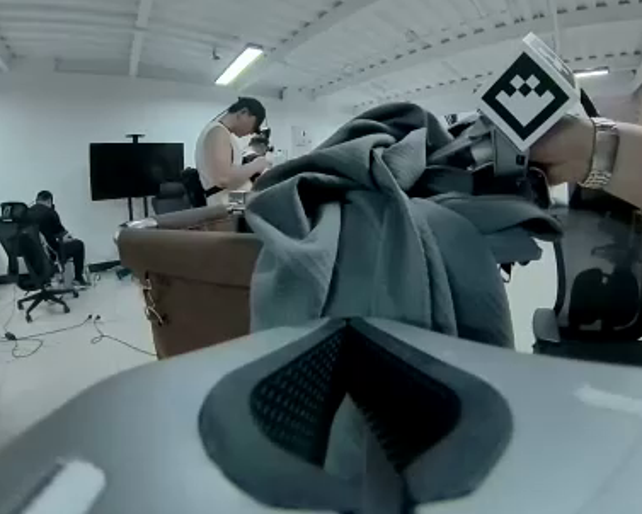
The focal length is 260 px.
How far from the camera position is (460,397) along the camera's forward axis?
0.060m

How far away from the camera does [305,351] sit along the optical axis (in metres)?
0.087

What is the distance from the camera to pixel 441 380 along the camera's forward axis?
6.7cm

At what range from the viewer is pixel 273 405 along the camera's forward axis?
0.077 meters

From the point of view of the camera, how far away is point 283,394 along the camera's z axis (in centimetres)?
8.1

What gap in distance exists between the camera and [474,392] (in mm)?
60

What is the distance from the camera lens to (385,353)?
86 mm

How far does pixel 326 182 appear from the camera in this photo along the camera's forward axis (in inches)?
5.32

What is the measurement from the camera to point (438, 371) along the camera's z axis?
7.0 centimetres
